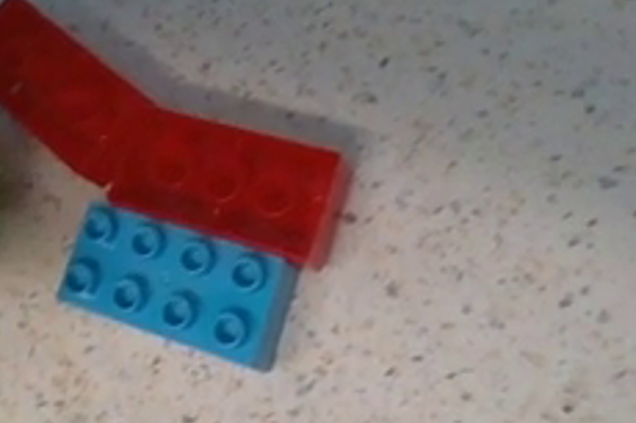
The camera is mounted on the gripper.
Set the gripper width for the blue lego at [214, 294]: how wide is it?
Roughly 3.0 cm.

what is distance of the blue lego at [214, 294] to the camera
Roughly 30.3 cm.

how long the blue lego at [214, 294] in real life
Roughly 6.5 cm.

